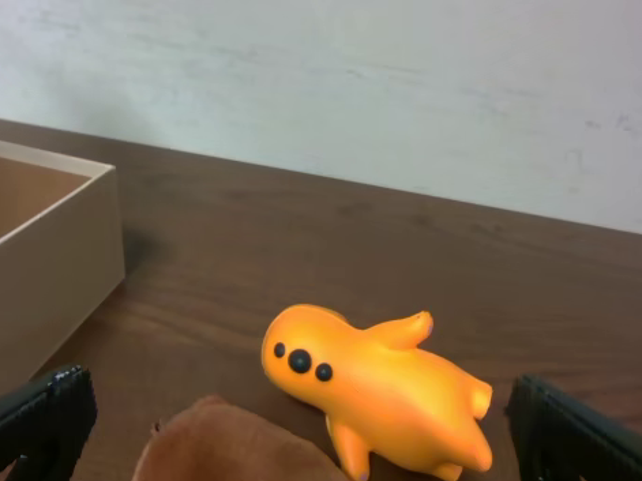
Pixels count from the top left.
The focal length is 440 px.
TCP to the brown toy at (240,447) along tool axis	2.6 inches
the brown toy at (240,447) left or right of hand	Left
